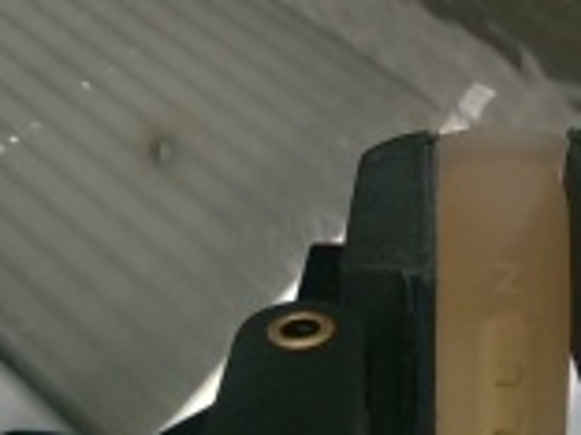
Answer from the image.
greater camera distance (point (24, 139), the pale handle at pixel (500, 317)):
point (24, 139)
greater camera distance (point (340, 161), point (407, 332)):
point (340, 161)
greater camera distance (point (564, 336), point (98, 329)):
point (98, 329)
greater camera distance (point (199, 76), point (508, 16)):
point (199, 76)
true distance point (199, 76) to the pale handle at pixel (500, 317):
212 mm
